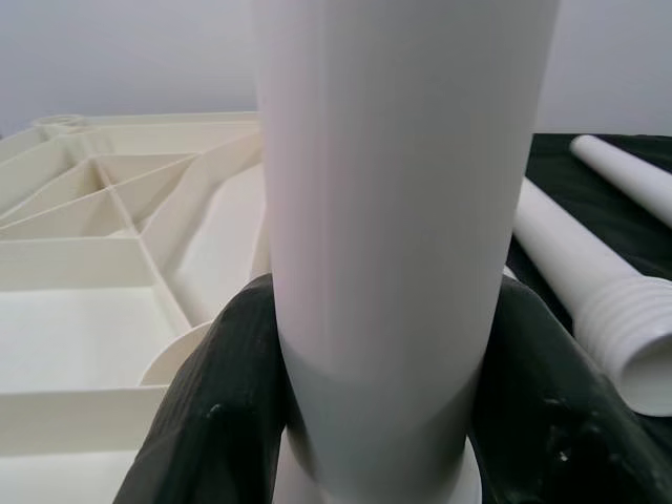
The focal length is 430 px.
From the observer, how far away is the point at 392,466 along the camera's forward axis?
66 mm

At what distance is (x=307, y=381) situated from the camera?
0.204 feet

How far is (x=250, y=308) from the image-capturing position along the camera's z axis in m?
0.07

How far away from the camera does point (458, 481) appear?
0.07 m

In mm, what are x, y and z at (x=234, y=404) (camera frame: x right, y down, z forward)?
(-13, 20, 54)

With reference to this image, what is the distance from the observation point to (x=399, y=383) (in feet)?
0.19

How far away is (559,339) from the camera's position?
6.0 cm

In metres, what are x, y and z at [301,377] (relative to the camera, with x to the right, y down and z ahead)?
(-0.005, 0.019, 0.063)

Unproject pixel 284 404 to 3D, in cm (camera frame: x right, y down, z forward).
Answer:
(-0.8, 2.5, 6.7)

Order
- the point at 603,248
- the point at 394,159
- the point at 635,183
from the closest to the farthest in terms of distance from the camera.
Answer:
the point at 394,159 < the point at 603,248 < the point at 635,183

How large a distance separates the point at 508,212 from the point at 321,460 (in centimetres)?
4.8

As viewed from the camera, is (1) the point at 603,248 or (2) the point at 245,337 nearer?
(2) the point at 245,337

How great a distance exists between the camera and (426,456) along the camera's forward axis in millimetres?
67

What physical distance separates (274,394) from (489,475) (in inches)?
1.34

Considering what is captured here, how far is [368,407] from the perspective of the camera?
0.198 feet

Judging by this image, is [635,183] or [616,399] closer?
[616,399]

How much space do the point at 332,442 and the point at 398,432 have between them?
0.01m

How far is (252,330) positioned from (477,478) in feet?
0.17

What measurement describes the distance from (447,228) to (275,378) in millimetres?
33

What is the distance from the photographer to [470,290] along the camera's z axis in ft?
0.18

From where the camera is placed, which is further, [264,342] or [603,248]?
[603,248]

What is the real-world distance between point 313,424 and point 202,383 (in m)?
0.02

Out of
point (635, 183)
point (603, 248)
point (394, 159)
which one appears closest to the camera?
point (394, 159)
